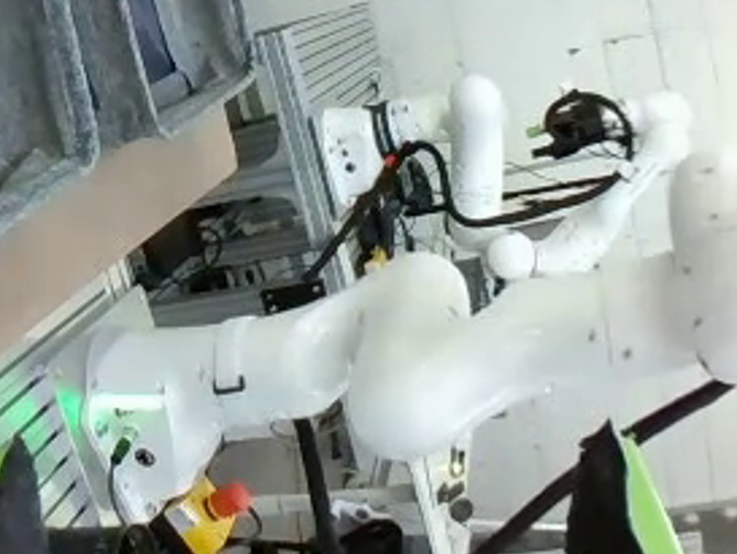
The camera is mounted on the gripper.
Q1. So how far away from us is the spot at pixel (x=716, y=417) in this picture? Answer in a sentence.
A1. The range from the camera to the spot at pixel (x=716, y=417) is 12.8 ft.

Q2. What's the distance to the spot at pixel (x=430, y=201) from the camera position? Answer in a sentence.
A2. In camera coordinates, the spot at pixel (x=430, y=201) has a depth of 7.5 ft.

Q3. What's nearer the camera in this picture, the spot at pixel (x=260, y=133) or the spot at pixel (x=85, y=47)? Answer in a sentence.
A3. Of the spot at pixel (x=260, y=133) and the spot at pixel (x=85, y=47), nearest the camera position is the spot at pixel (x=85, y=47).

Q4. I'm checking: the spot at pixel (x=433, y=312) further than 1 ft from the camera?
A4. yep

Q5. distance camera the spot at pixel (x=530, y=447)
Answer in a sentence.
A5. From where the picture was taken, the spot at pixel (x=530, y=447) is about 13.2 ft away.

